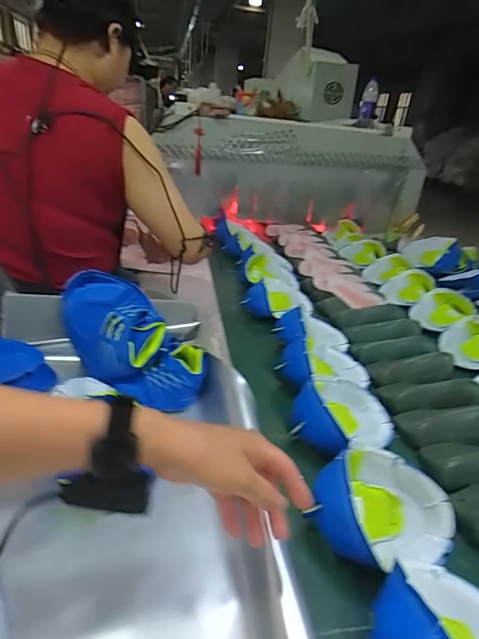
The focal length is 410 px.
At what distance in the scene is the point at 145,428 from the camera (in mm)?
319

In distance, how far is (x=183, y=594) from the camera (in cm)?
46.4

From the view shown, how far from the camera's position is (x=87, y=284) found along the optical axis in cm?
77.5

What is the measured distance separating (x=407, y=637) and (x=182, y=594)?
0.24 metres

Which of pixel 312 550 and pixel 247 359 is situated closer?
pixel 312 550

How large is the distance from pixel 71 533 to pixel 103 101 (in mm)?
773

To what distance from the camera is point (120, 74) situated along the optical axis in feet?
3.07

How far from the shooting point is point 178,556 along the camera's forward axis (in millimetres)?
503

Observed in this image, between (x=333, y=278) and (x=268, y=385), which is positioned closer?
(x=268, y=385)

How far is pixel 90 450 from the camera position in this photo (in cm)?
31.1

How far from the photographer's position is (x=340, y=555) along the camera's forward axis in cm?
54.2

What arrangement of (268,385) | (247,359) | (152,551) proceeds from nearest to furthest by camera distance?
(152,551), (268,385), (247,359)

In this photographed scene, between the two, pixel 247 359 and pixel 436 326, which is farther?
pixel 436 326

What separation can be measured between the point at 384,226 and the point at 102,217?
154.4 centimetres

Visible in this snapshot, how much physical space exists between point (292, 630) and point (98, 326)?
21.84 inches

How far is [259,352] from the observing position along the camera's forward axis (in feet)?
3.35

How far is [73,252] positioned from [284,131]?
1291 millimetres

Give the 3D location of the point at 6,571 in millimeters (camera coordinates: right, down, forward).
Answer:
(-251, 272, 442)

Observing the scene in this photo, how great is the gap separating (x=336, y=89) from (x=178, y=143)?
1316 millimetres

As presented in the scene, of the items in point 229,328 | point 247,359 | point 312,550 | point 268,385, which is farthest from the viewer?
point 229,328

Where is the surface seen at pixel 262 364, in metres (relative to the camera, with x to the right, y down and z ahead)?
(0.055, 0.106, 0.966)

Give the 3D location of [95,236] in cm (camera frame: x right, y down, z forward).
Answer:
(-30.8, -17.7, 87.5)

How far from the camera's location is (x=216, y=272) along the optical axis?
1.58 metres
